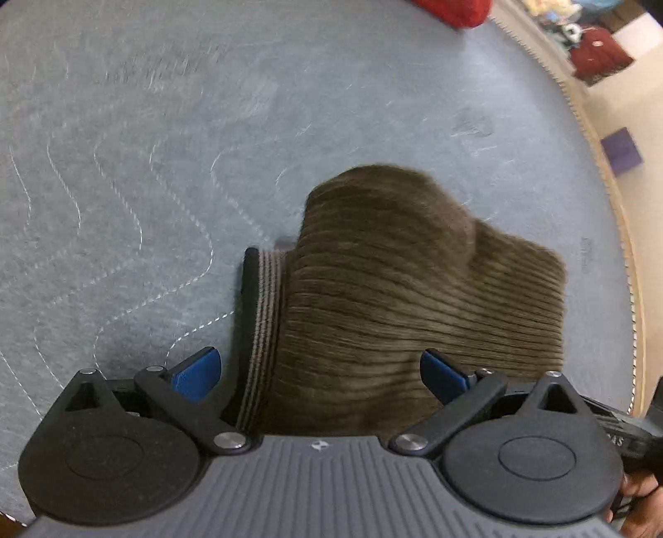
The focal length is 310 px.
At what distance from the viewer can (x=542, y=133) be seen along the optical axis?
0.580 meters

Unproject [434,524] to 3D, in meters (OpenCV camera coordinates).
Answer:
(0.019, 0.043, 0.038)

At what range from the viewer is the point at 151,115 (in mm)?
215

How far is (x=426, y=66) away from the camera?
0.409 m

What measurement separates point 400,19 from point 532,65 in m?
0.873

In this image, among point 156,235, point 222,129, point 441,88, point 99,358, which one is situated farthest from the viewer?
point 441,88

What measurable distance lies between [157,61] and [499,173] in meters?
0.481

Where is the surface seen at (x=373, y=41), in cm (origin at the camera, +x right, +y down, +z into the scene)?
(7.4, -35.6, 36.8)

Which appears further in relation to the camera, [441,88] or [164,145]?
[441,88]

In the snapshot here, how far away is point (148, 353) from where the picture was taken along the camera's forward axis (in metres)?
0.185

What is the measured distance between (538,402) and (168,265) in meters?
0.224

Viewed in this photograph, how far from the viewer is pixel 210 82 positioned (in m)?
0.246

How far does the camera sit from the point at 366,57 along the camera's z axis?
0.347 m

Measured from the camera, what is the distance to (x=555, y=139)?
63.3 cm

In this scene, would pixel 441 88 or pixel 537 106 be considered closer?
pixel 441 88

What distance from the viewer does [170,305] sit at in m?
0.199

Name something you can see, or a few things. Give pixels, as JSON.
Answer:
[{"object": "striped waistband", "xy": [265, 314]}]

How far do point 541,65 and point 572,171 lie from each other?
32.13 inches
